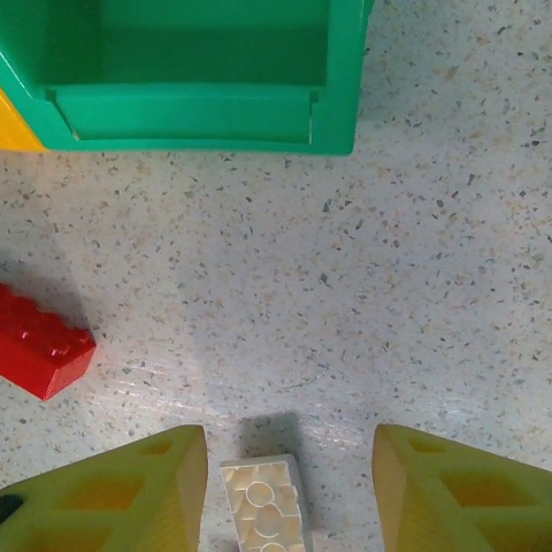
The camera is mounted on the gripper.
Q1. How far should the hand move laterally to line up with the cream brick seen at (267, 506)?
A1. Roughly 0.9 cm left.

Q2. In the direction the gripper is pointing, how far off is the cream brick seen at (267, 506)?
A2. 7.2 cm in the pointing direction.

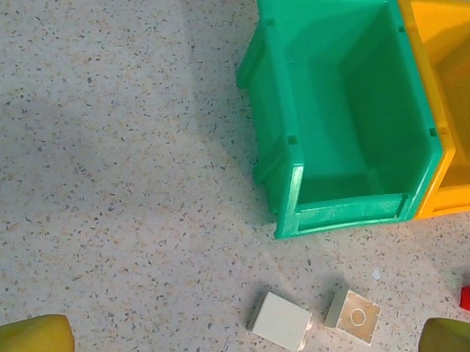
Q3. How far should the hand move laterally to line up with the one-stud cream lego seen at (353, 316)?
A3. Roughly 8.3 cm right.

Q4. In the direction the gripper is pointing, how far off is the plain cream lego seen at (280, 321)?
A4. 12.3 cm in the pointing direction.

